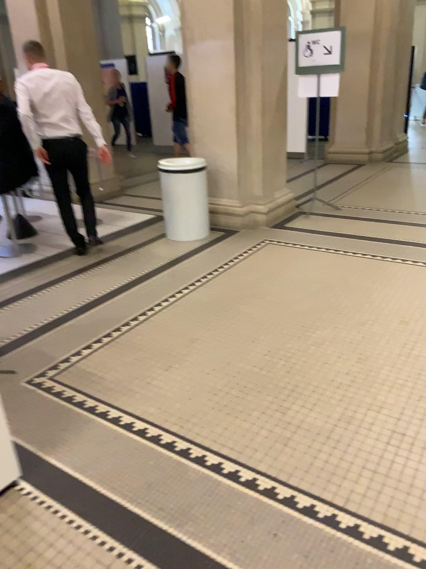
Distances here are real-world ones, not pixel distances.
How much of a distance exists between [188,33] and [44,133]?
1.74m

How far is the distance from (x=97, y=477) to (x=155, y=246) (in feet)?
9.18

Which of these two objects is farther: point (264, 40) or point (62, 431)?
point (264, 40)

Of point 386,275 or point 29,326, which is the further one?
point 386,275

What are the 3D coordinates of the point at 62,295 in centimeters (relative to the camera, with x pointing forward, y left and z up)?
(350, 112, -9)

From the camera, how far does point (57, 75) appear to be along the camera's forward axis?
3.85 metres

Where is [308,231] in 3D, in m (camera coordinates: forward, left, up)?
(4.64, -0.92, 0.50)

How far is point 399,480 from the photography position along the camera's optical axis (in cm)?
177

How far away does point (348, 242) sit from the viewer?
4.31 m

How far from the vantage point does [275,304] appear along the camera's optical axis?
320 centimetres

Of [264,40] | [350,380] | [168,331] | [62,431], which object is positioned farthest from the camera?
[264,40]

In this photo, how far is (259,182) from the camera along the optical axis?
4.93 meters

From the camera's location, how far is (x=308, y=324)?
2926 millimetres

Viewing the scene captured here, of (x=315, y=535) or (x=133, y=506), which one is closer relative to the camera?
(x=315, y=535)

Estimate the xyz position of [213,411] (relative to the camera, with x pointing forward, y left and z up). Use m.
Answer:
(2.20, 0.00, -0.60)

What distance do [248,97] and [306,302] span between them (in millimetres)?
2320

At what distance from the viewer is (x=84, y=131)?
4.01 meters

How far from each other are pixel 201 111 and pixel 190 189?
868 millimetres

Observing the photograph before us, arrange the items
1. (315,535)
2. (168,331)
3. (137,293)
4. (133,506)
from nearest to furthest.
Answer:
(315,535) < (133,506) < (168,331) < (137,293)

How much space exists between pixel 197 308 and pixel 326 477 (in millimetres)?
1582

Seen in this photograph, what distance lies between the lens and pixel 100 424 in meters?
2.15

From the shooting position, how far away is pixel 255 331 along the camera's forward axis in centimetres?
287

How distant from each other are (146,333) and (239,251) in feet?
5.16
